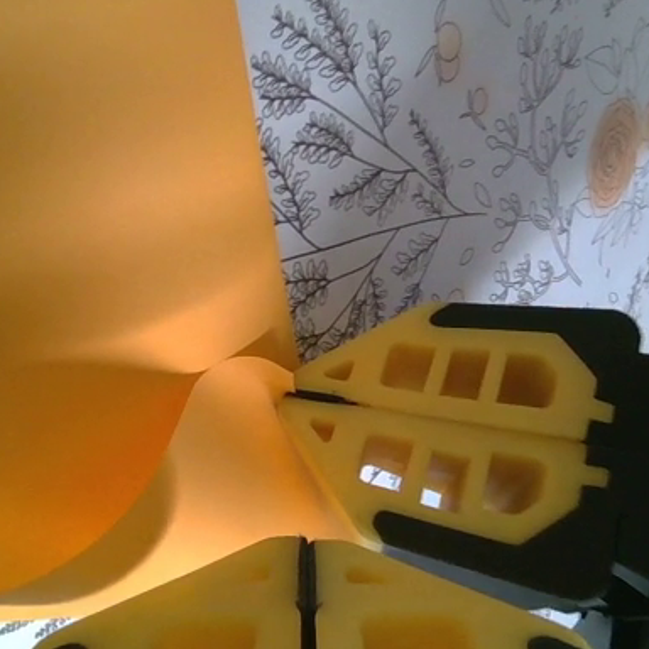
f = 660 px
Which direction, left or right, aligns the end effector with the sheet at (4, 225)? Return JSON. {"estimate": "left"}
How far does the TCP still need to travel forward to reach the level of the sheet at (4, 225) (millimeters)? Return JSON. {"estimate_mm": 25}
